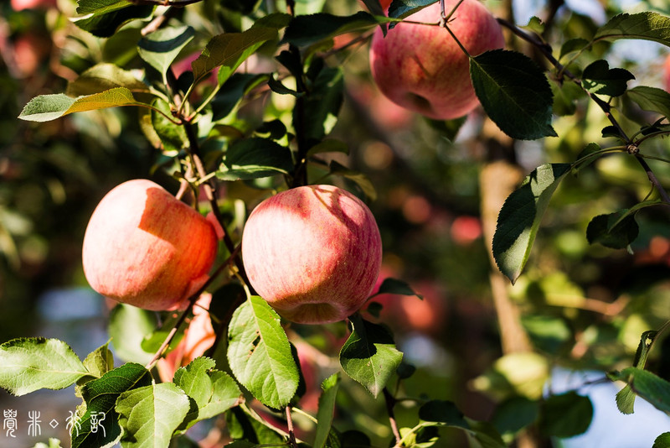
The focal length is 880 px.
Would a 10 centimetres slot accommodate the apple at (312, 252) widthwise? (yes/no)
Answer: Yes
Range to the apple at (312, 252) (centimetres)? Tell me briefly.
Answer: Looks like 50.2 centimetres.
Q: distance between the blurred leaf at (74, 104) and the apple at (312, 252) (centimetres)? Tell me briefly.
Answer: approx 15.5 centimetres
